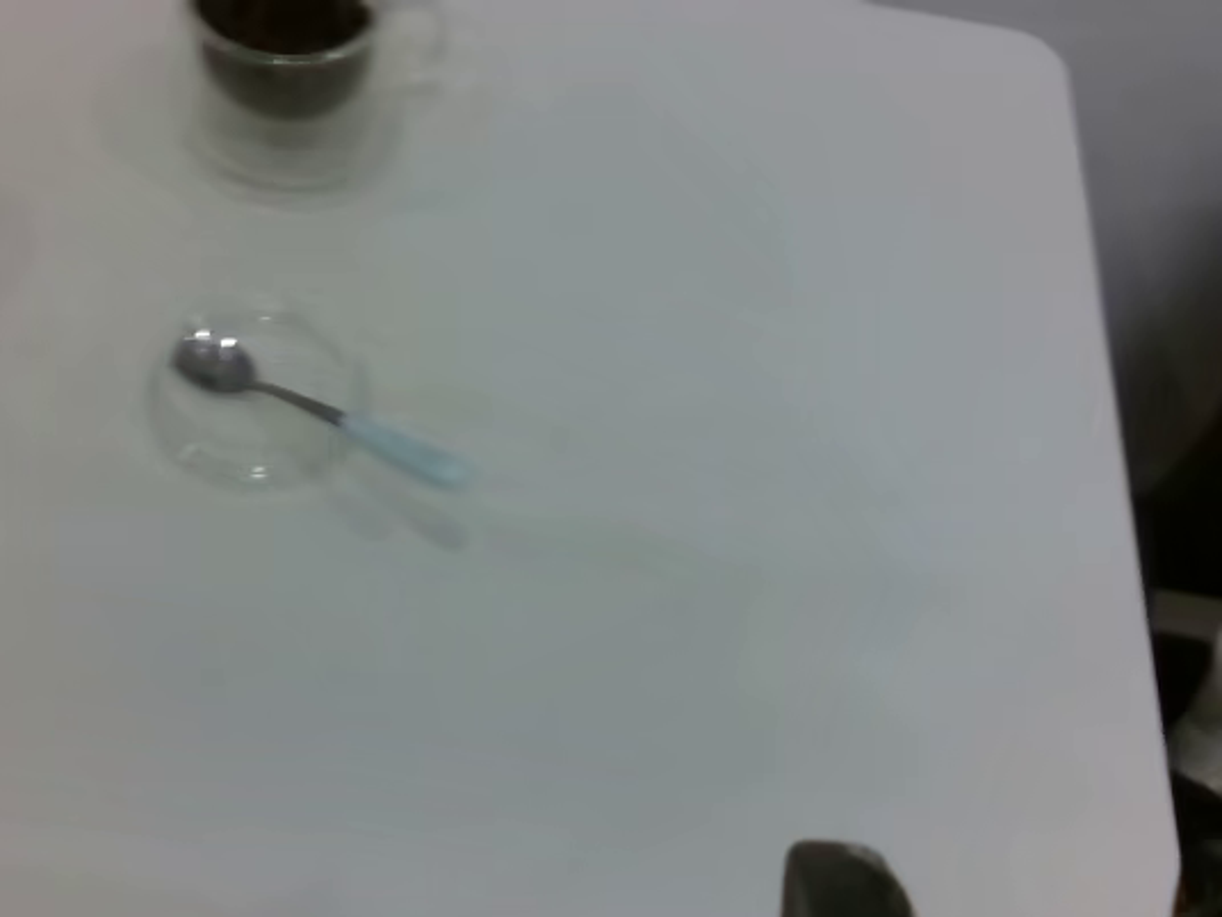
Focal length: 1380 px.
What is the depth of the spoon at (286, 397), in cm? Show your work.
Actual span ~ 13.1 cm
Opposite edges: (178, 343), (462, 485)
Apparent span = sqrt((462 - 178)**2 + (485 - 343)**2) = 318 px
Depth = focal length * actual span / apparent span = 1380 * 13.1 / 318 = 56.8 cm
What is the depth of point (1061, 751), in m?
0.519
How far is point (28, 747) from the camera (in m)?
0.482
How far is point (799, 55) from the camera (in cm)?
70.3
